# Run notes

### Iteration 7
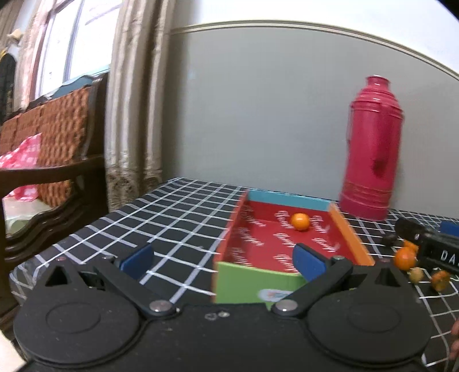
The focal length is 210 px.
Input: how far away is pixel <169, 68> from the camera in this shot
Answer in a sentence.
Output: Looking through the camera, pixel <169, 68> is about 639 mm away.
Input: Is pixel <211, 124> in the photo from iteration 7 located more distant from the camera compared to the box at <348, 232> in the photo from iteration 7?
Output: yes
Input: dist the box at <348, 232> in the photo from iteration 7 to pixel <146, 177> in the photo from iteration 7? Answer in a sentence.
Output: Measured in 3D, the distance from the box at <348, 232> in the photo from iteration 7 to pixel <146, 177> in the photo from iteration 7 is 581 mm.

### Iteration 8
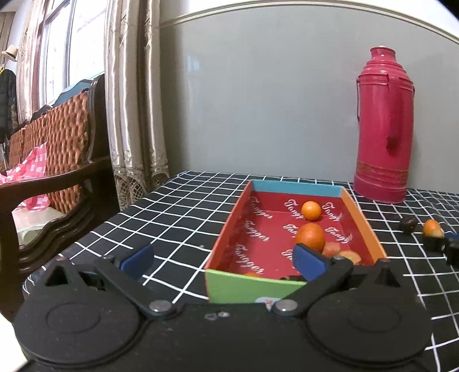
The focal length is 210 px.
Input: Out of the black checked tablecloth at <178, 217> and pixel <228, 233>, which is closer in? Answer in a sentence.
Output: From the camera's viewpoint, the closer of the black checked tablecloth at <178, 217> and pixel <228, 233> is pixel <228, 233>.
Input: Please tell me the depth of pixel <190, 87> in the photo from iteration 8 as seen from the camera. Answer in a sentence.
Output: As far as I can tell, pixel <190, 87> in the photo from iteration 8 is 612 mm from the camera.
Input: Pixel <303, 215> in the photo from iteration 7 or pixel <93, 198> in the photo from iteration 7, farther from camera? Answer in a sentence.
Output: Out of pixel <303, 215> in the photo from iteration 7 and pixel <93, 198> in the photo from iteration 7, the one further from the camera is pixel <93, 198> in the photo from iteration 7.
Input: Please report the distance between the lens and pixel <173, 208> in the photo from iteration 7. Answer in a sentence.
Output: Measured from the camera, pixel <173, 208> in the photo from iteration 7 is 430 mm away.
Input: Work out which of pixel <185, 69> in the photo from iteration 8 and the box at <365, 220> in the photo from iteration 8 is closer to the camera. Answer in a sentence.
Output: When pixel <185, 69> in the photo from iteration 8 and the box at <365, 220> in the photo from iteration 8 are compared by distance to the camera, the closer is the box at <365, 220> in the photo from iteration 8.
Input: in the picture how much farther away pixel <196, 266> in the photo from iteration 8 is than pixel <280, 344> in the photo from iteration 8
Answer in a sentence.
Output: Along the viewing axis, pixel <196, 266> in the photo from iteration 8 lies beyond pixel <280, 344> in the photo from iteration 8 by 205 mm.
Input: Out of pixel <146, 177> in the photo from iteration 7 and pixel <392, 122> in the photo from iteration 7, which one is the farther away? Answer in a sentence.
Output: Depth comparison of pixel <146, 177> in the photo from iteration 7 and pixel <392, 122> in the photo from iteration 7: the farther is pixel <146, 177> in the photo from iteration 7.
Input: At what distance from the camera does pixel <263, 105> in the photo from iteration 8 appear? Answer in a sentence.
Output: The distance from the camera to pixel <263, 105> in the photo from iteration 8 is 557 mm.
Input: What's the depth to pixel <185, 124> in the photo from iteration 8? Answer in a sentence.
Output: The estimated depth of pixel <185, 124> in the photo from iteration 8 from the camera is 662 mm.
